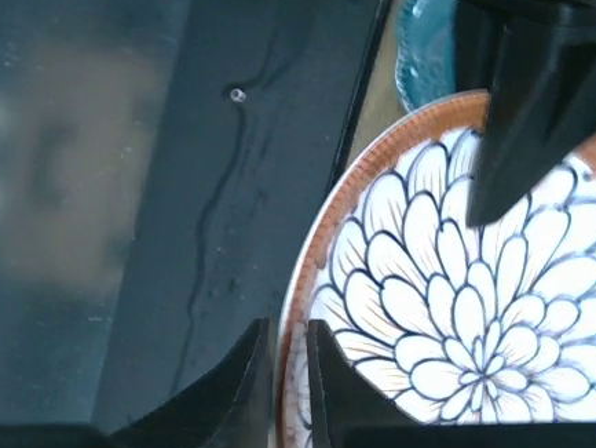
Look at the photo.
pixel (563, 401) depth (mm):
205
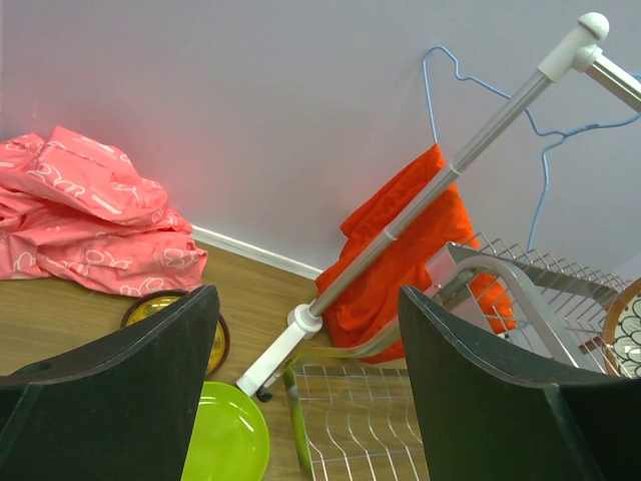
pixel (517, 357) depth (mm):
80
